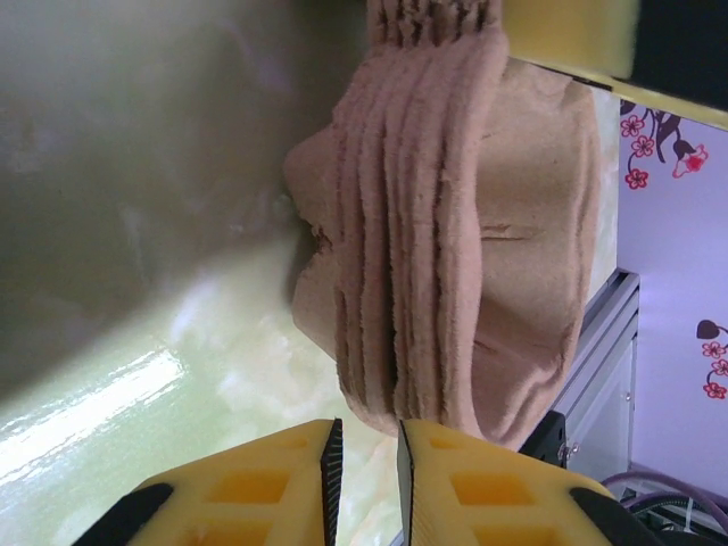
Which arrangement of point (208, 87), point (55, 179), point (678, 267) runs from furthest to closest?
1. point (678, 267)
2. point (208, 87)
3. point (55, 179)

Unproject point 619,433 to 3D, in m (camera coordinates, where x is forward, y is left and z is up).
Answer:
(0.498, -0.287, -0.181)

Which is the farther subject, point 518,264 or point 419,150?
point 518,264

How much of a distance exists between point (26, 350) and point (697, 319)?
0.550m

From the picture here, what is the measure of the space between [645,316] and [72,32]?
1.815 ft

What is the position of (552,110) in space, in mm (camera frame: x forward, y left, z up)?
(135, -57, 49)

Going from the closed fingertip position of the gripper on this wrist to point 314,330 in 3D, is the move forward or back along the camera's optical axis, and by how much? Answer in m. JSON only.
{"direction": "forward", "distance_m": 0.046}

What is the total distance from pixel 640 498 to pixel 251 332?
0.560m

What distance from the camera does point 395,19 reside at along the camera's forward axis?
0.304 feet

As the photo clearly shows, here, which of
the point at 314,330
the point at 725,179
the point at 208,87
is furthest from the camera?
the point at 725,179

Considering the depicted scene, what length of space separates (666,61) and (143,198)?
0.369 ft

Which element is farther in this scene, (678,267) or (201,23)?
(678,267)

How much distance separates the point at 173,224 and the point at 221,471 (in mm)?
75

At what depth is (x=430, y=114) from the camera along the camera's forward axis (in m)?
0.079

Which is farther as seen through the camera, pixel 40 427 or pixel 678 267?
pixel 678 267

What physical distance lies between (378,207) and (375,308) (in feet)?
0.068

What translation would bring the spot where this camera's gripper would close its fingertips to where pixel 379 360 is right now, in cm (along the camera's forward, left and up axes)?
(0.1, -0.2, 1.1)

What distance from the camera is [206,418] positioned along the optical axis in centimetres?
13.6

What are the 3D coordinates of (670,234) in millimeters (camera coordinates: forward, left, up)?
(439, -304, 38)

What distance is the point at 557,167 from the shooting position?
14.4 centimetres

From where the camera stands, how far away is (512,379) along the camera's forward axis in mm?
130

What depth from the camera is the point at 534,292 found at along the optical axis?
0.153 m

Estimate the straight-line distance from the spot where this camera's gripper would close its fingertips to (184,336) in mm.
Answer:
62

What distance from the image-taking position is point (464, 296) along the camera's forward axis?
0.271 feet

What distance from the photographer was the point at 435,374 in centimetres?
8.7

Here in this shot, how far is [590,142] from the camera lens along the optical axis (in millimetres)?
144

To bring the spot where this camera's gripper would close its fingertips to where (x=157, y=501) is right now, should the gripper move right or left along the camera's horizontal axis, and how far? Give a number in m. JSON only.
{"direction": "left", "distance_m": 0.028}
